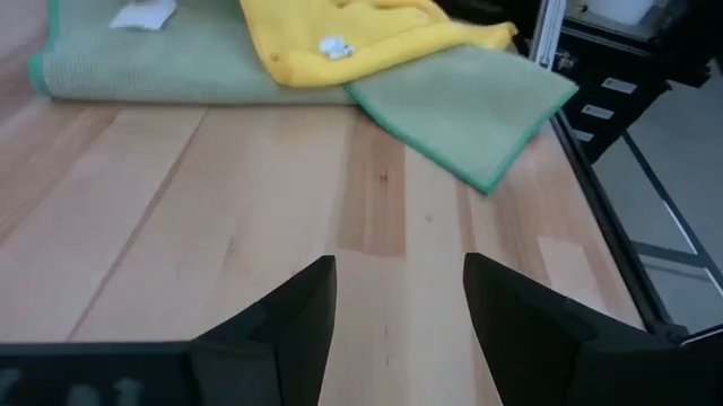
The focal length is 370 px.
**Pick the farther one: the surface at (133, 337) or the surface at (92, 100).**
the surface at (92, 100)

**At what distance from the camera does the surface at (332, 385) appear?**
~14.9 cm

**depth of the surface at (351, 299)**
~17.6 cm

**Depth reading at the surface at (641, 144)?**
~228.9 cm

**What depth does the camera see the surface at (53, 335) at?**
~13.7 cm

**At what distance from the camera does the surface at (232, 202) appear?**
~19.7 cm

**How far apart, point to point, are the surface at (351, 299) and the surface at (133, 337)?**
~9.2 cm

